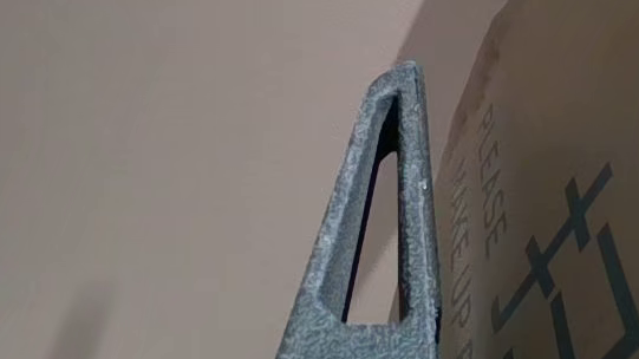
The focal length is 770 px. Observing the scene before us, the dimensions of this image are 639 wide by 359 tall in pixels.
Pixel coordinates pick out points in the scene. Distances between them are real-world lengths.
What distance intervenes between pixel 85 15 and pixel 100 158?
9.9 cm

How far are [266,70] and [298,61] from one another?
0.057ft

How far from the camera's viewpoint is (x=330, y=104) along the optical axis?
1.435 feet

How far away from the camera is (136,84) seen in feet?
1.33

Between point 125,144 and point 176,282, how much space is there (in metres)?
0.14

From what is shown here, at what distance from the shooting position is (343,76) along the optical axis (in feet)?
1.39

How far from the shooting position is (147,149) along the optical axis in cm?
44.4

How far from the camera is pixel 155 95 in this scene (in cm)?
41.4

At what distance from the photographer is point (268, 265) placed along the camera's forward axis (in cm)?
55.1

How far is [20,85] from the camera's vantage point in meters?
0.40

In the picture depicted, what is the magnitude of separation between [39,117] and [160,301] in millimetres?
191

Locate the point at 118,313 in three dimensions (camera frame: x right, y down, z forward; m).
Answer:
(-0.138, 0.092, 0.562)

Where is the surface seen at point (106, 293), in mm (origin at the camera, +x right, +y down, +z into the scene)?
(-141, 76, 543)

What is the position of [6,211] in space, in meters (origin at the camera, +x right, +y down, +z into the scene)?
(-0.178, 0.018, 0.464)

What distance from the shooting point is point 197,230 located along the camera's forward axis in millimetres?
506

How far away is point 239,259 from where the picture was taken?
1.761ft
